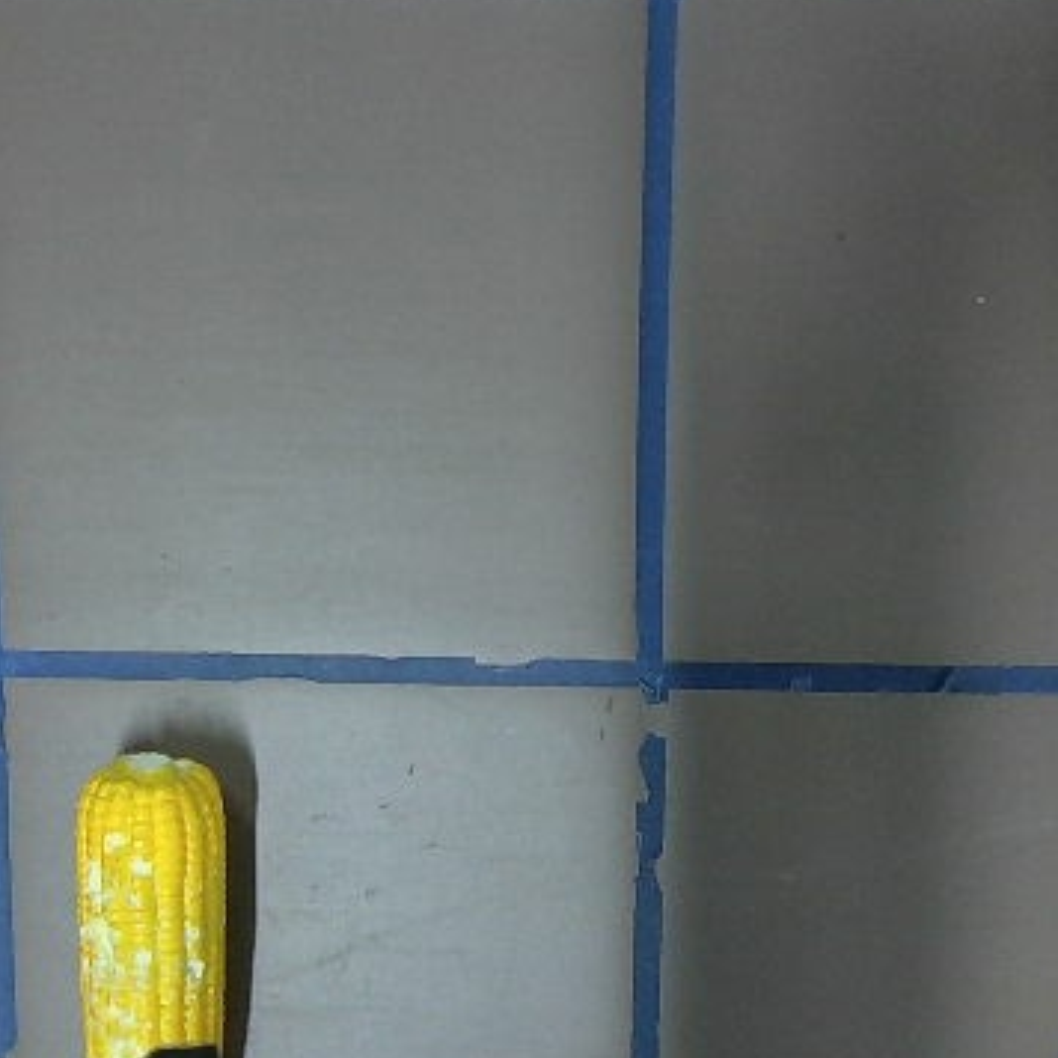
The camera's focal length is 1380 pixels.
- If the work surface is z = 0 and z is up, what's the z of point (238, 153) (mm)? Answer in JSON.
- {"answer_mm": 0}
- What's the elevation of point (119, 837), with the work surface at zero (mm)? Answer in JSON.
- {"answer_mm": 48}
